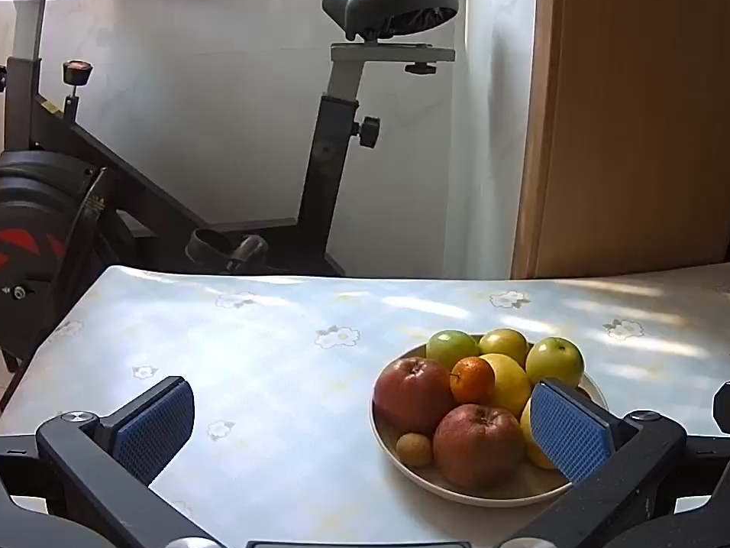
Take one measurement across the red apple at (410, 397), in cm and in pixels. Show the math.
True size ≈ 5.8 cm
Edges: (390, 423), (438, 363)
Size in pixels = √((438 - 390)² + (423 - 363)²) = 77 px
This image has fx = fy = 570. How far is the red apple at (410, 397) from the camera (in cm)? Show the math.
Distance = focal length · true size / size in pixels = 570 · 5.8 / 77 = 42.9 cm
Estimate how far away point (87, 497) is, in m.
0.069
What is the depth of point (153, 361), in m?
0.512
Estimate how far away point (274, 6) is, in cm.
111.6
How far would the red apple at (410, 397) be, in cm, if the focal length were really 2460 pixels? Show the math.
Distance = focal length · true size / size in pixels = 2460 · 5.8 / 77 = 185.3 cm
